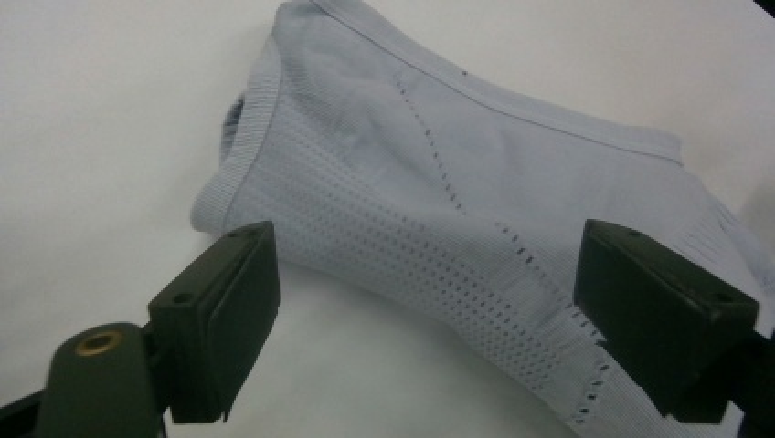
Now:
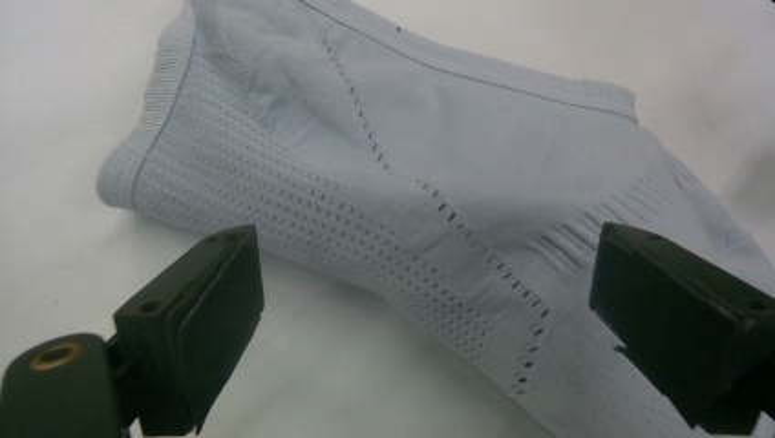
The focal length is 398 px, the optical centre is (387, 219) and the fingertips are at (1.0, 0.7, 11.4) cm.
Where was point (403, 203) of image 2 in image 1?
[484, 245]
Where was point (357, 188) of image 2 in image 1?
[441, 230]
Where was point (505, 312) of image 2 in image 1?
[573, 349]
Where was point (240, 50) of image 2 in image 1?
[326, 92]
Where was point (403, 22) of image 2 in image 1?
[468, 67]
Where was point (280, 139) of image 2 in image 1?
[362, 177]
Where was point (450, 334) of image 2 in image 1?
[515, 364]
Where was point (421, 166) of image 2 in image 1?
[492, 207]
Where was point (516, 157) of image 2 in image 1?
[577, 199]
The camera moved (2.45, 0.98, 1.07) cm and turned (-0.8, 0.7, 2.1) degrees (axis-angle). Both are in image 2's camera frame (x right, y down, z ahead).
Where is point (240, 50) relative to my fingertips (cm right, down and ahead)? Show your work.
Same point in image 1: (326, 92)
Lens distortion: small
With the camera's turn undone = (326, 92) rotated by (0.8, -0.7, -2.1) degrees = (316, 88)
Shift in x = 316 - 240 = 76 px
Pixels from centre = 316 - 387 = -71 px
Depth = (focal length * move right - pixels from centre * move ahead) / shift = (398 * 2.45 - (-71) * 1.07) / 76 = (975.1 - (-75.97)) / 76 = 1051.07 / 76 = 13.8 cm
Right of the camera = (x - centre x) * depth / focal length = (240 - 387) * 13.8 / 398 = -5.1 cm
Down from the camera = (y - centre y) * depth / focal length = (50 - 219) * 13.8 / 398 = -5.9 cm
Offset = (right, down, depth) - fingertips = (-5.1, -5.9, 13.8) - (1.0, 0.7, 11.4) = (-6.1, -6.6, 2.4) cm
Would the fingertips close on that exact spot? no
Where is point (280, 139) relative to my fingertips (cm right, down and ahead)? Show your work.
Same point in image 1: (362, 177)
Lens distortion: small
With the camera's turn undone = (362, 177) rotated by (0.8, -0.7, -2.1) degrees = (355, 172)
Shift in x = 355 - 280 = 75 px
Pixels from centre = 355 - 387 = -32 px
Depth = (focal length * move right - pixels from centre * move ahead) / shift = (398 * 2.45 - (-32) * 1.07) / 75 = (975.1 - (-34.24)) / 75 = 1009.34 / 75 = 13.5 cm
Right of the camera = (x - centre x) * depth / focal length = (280 - 387) * 13.5 / 398 = -3.6 cm
Down from the camera = (y - centre y) * depth / focal length = (139 - 219) * 13.5 / 398 = -2.7 cm
Offset = (right, down, depth) - fingertips = (-3.6, -2.7, 13.5) - (1.0, 0.7, 11.4) = (-4.6, -3.4, 2.1) cm
Would the fingertips close on that exact spot? no
